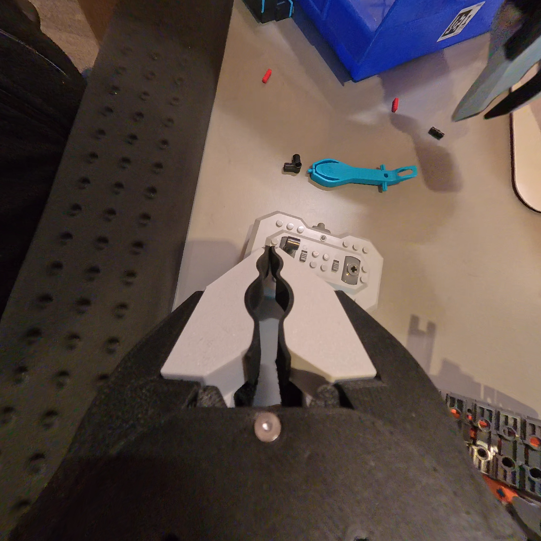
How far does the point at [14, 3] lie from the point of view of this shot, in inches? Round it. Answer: about 6 inches
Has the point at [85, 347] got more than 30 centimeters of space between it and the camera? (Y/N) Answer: N
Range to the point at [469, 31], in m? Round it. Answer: about 0.28 meters
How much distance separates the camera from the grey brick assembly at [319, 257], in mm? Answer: about 162 millimeters
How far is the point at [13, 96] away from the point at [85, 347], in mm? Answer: about 165 millimeters
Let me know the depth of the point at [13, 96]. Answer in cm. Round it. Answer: about 14 centimeters
